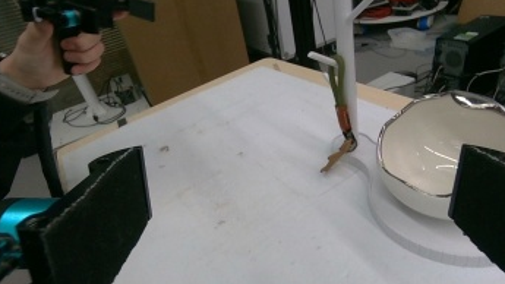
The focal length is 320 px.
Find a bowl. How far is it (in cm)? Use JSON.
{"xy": [453, 119], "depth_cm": 33.3}
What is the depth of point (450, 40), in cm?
157.1
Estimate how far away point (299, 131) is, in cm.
54.1
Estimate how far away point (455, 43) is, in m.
1.549
